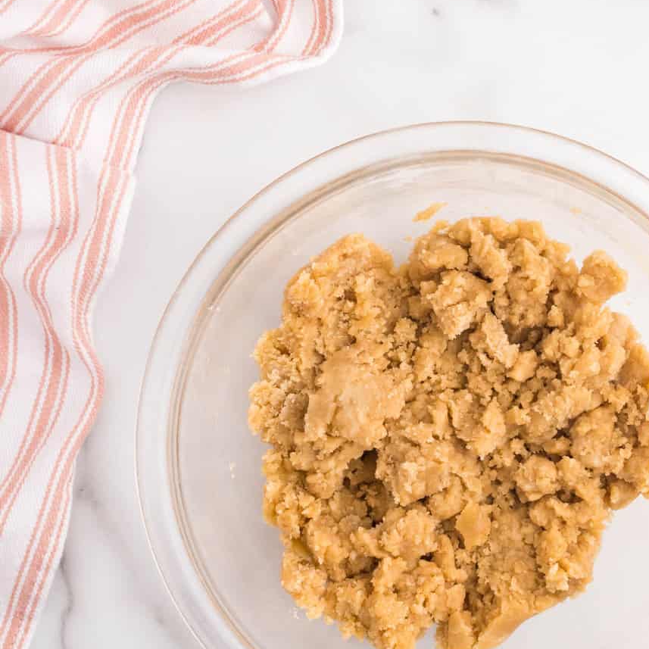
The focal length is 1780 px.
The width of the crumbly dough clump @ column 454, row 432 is 0.162 metres.
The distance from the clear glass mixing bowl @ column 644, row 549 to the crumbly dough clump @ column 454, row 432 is 0.101 metres.
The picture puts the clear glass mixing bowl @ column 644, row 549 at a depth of 0.708 metres.
